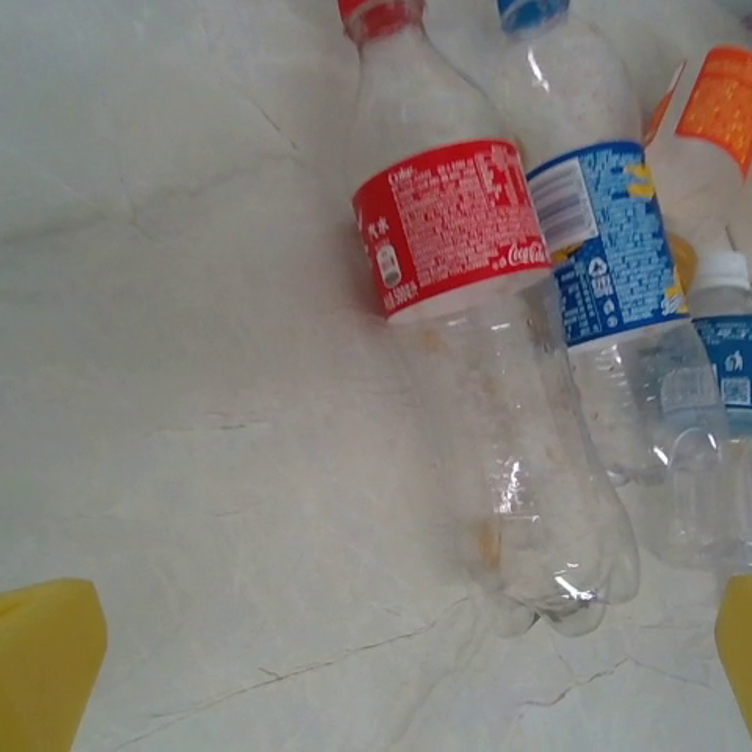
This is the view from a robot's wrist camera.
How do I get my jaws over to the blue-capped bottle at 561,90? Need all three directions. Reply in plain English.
The fingertips need to go 2.7 inches right, 2.7 inches up and 8.9 inches forward.
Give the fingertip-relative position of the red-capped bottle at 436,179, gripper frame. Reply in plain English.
It's 0.4 inches right, 1.7 inches up and 5.3 inches forward.
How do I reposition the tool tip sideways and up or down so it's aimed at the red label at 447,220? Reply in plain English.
About 0.5 inches right and 1.3 inches up.
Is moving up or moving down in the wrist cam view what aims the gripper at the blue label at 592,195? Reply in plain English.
Nudge it up.
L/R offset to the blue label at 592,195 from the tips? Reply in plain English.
Should be 2.9 inches right.
